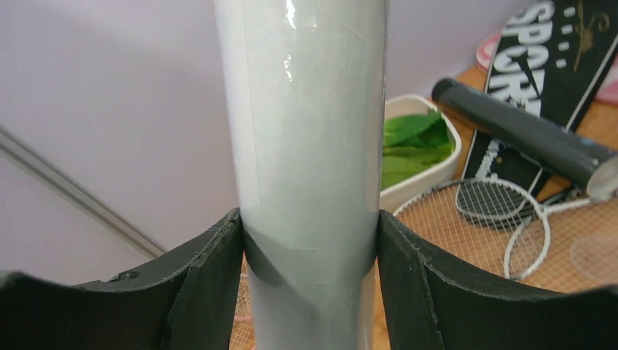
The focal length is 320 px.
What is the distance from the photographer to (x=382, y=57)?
10.8 cm

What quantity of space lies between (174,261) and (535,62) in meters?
0.836

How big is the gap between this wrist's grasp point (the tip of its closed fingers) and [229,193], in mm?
661

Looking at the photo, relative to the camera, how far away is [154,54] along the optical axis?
0.582 metres

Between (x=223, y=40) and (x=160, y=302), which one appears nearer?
(x=160, y=302)

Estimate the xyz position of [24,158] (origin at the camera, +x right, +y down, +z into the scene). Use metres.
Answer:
(-0.527, -0.036, 0.565)

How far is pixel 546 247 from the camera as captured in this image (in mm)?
428

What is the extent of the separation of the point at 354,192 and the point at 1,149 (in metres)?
0.706

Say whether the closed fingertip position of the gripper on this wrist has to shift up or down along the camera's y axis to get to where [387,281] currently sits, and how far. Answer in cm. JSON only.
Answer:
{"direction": "down", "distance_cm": 2.2}

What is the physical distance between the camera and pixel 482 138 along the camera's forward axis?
61.3 centimetres

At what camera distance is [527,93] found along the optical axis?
63.6 centimetres

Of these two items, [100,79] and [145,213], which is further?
[145,213]

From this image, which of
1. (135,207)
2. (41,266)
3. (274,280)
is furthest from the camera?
(135,207)

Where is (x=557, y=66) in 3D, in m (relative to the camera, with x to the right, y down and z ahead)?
(0.501, -0.230, 0.641)

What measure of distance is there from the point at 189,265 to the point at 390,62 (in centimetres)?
78.0

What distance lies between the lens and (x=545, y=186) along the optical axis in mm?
499

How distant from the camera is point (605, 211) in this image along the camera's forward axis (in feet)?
1.423

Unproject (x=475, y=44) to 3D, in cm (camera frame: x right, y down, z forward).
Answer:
(42.7, -35.7, 83.0)

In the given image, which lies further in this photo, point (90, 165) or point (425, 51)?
point (425, 51)

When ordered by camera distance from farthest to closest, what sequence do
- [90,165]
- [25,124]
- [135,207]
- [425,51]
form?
[425,51], [135,207], [90,165], [25,124]

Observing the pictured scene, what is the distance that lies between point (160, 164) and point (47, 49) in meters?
0.269

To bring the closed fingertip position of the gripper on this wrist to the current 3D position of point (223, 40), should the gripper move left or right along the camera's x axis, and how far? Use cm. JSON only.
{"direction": "left", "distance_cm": 3.0}

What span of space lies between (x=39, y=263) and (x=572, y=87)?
96.7cm

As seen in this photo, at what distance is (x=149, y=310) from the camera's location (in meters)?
0.058

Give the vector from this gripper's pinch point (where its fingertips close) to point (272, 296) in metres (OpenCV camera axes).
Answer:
(-0.016, 0.031, -0.021)

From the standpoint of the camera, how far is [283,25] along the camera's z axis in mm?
91

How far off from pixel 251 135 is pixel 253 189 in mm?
20
